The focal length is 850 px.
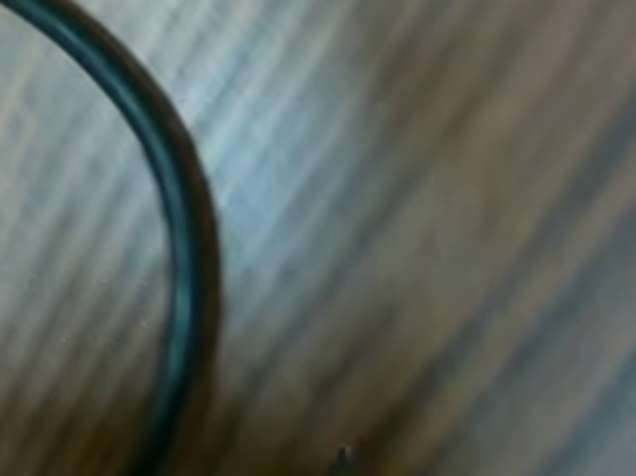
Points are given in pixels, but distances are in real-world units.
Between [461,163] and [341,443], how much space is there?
0.035 metres

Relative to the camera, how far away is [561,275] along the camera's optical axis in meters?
0.098

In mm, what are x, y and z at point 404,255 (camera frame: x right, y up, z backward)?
(9, -2, -99)

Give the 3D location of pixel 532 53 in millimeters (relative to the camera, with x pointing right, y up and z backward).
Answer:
(21, 19, -95)

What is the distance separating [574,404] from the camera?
10.0cm

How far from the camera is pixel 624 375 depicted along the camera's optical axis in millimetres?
99

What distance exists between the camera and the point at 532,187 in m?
0.097

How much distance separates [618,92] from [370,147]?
0.025 metres

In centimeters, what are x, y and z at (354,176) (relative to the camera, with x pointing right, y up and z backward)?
(0.4, 0.7, -9.9)

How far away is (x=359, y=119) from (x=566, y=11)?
0.023 metres

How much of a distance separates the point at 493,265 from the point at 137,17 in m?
0.049

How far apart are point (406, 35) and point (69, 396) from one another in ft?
0.197

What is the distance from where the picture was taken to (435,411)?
3.99 inches

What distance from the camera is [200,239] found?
102 millimetres

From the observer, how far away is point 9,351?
0.349ft

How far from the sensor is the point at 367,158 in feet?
0.322

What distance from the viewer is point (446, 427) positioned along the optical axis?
10.2 cm
